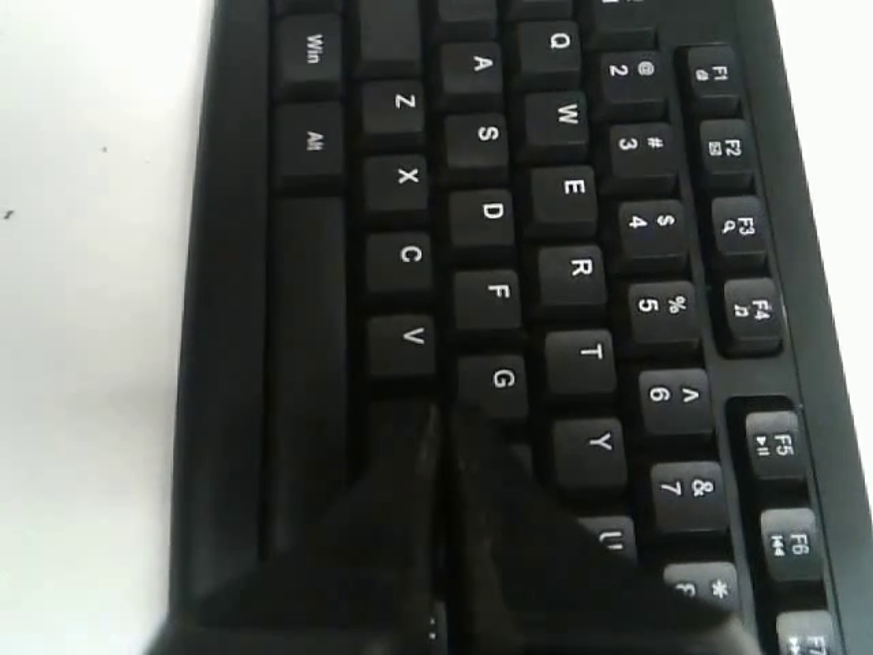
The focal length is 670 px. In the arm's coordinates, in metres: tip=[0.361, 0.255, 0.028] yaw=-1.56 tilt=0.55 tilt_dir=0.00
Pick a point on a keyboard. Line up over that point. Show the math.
Keyboard: at (525, 210)
Spot straight below the gripper: (441, 482)
Error right in the picture ≈ 0.019 m
Error up in the picture ≈ 0.059 m
Picture right, in the arm's axes = (cos(yaw), sin(yaw)) = (cos(-1.56), sin(-1.56)) = (0.011, -1.000)
Picture up, in the arm's axes = (-sin(yaw), cos(yaw)) = (1.000, 0.011)
Move = error right × picture right + error up × picture up = 0.019 × (0.011, -1.000) + 0.059 × (1.000, 0.011) = (0.059, -0.018) m
New position = tip + move = (0.361, 0.255) + (0.059, -0.018) = (0.420, 0.237) m
Length of the move = √(0.059² + (-0.018)²) = 0.062 m
Lined up already (within 0.02 m)? 0.062 ≥ 0.02, so no
